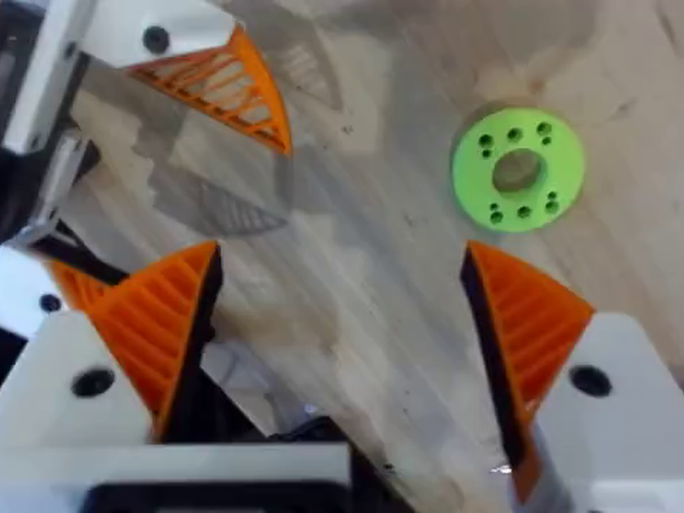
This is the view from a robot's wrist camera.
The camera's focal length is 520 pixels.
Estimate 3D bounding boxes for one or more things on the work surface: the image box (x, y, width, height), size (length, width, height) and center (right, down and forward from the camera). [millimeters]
1. green round disc: [452, 108, 134, 124]; [89, 88, 21]; [125, -64, 383] mm

